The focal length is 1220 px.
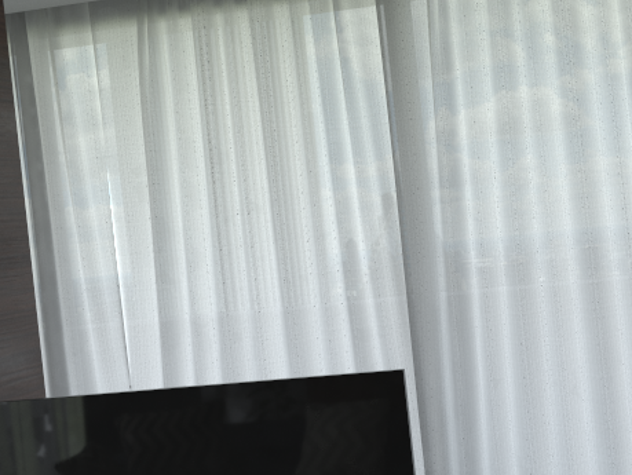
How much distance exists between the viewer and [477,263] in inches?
167

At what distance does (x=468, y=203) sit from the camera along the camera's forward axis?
167 inches

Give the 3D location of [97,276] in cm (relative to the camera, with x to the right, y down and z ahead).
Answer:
(-81, 14, 469)

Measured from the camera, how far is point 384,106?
432 centimetres

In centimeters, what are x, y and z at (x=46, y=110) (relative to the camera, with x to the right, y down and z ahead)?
(-99, -47, 468)

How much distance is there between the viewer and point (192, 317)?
4.56 metres

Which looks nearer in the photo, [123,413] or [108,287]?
[123,413]

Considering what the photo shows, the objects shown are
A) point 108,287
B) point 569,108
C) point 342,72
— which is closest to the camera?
point 569,108

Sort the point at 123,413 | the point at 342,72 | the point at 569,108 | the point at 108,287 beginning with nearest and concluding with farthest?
the point at 123,413 < the point at 569,108 < the point at 342,72 < the point at 108,287

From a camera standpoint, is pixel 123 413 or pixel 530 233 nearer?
pixel 123 413

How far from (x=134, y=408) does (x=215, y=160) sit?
1.51 m

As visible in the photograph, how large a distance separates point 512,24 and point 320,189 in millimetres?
905

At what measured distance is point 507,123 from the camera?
4.11m

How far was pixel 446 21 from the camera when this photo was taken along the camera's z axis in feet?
13.8

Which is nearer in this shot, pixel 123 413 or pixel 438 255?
pixel 123 413

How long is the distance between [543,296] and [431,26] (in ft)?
3.32

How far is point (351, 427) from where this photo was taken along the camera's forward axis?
298cm

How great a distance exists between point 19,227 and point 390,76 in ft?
4.40

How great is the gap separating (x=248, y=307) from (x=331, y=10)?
1122 mm

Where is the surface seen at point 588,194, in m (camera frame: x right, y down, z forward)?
(0.92, -0.14, 4.04)

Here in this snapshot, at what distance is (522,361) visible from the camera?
4.13 meters

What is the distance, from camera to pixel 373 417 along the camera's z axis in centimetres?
296

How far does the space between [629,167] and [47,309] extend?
2.24 meters
